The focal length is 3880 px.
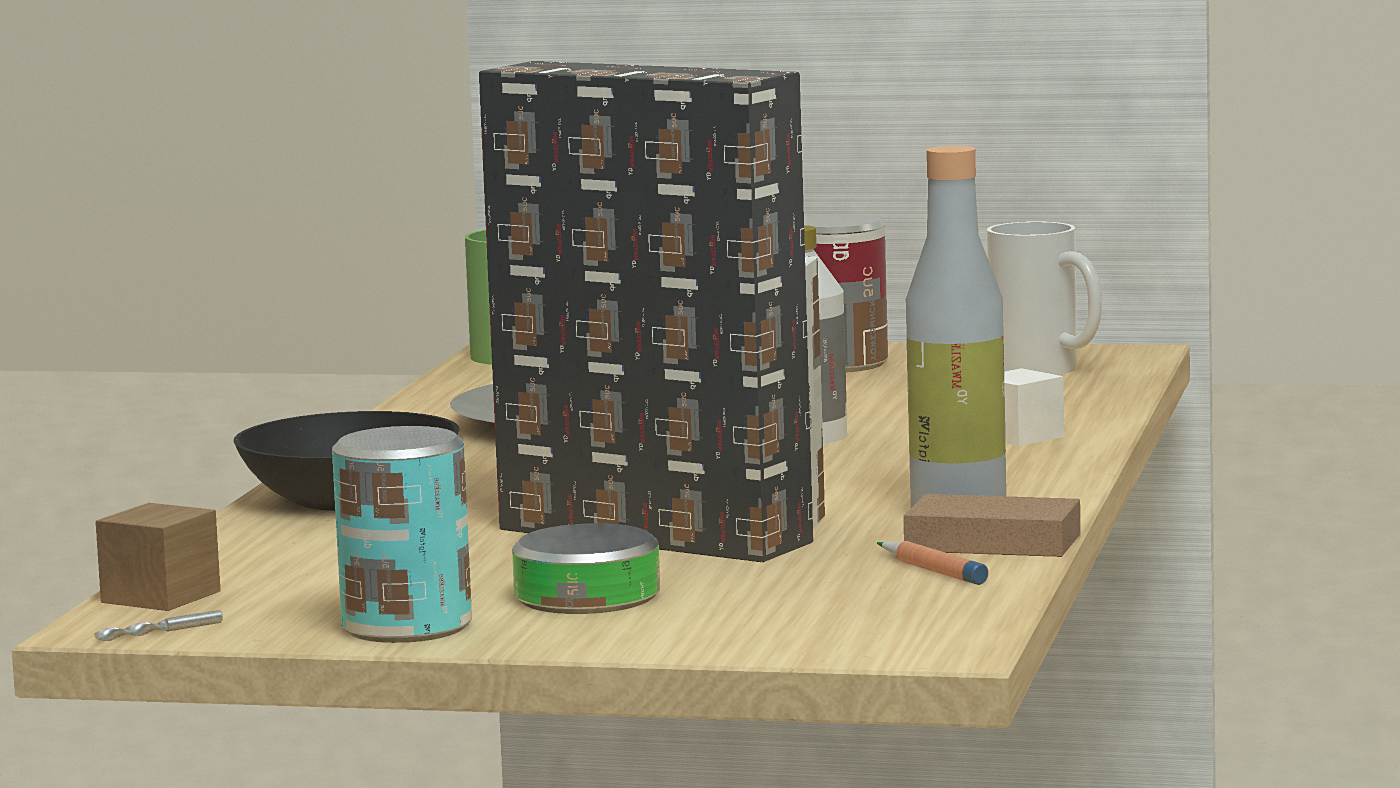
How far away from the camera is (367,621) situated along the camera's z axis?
2166 millimetres

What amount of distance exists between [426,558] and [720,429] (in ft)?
0.795

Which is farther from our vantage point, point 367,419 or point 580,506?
point 367,419

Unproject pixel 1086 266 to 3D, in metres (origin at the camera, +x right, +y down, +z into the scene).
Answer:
(0.282, -0.093, 2.823)

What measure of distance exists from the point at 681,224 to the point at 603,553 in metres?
0.220

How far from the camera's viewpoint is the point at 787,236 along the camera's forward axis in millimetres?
2314

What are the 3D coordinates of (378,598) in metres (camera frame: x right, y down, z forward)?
(-0.179, 0.114, 2.160)

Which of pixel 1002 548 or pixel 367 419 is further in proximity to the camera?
pixel 367 419

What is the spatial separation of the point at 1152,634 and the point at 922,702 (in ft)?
3.344

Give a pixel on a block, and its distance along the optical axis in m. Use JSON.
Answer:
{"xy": [1033, 406], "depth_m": 2.623}

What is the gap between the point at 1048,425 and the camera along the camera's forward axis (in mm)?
2634

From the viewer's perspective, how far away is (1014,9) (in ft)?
9.806

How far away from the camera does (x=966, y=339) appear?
237.4cm

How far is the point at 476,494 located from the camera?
2531 mm

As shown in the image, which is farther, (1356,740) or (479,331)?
(1356,740)

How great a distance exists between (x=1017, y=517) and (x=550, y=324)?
0.311m

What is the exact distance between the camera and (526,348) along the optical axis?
2.391m

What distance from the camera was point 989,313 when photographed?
2.378m
